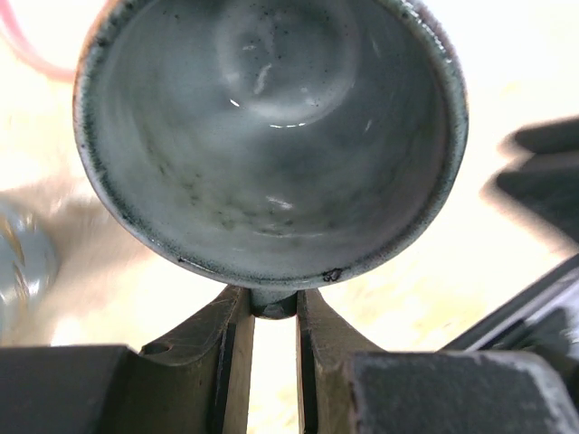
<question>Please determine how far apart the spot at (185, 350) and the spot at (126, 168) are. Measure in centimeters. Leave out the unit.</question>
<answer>4.7</answer>
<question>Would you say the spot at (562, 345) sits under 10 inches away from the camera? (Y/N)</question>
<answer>N.</answer>
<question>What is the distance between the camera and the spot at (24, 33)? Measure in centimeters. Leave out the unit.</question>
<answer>20.1</answer>
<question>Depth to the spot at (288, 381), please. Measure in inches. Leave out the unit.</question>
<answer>11.9</answer>
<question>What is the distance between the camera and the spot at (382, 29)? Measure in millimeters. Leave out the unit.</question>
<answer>86</answer>
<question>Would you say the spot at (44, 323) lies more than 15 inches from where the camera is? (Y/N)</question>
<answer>N.</answer>
